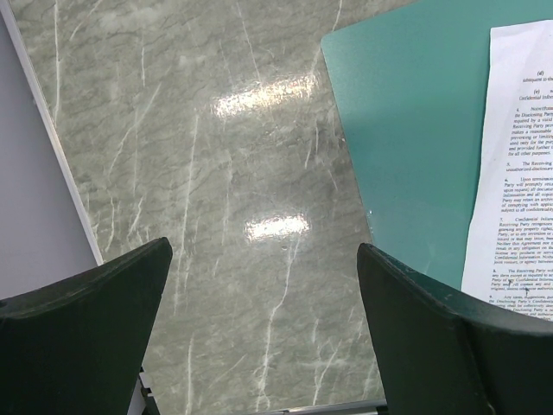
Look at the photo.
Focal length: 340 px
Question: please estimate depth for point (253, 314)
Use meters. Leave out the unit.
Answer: 0.33

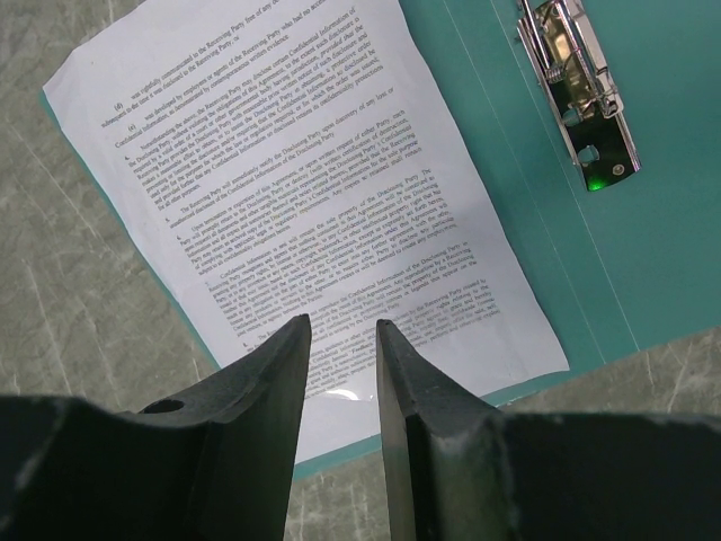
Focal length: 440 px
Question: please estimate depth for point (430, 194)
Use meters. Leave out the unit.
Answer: 0.25

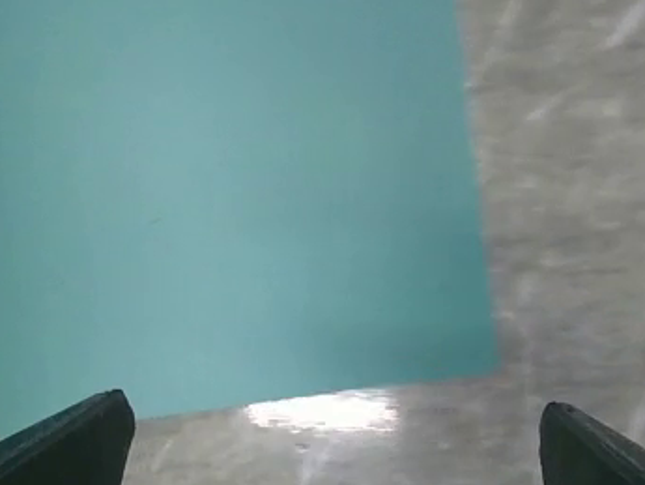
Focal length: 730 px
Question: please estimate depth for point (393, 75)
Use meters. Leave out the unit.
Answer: 0.33

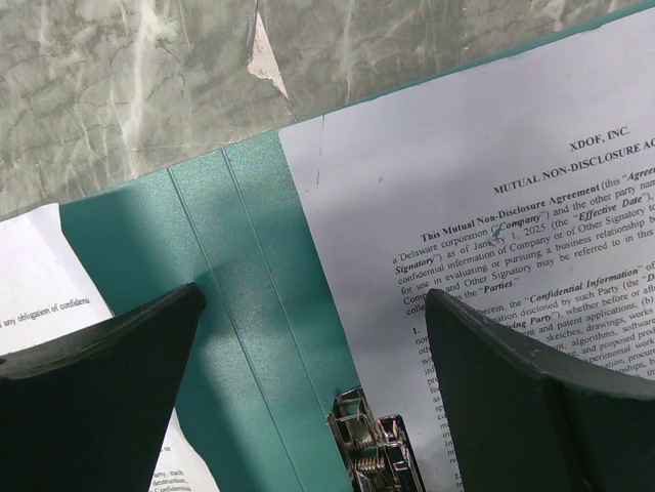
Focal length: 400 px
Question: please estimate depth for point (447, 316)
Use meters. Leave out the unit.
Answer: 0.12

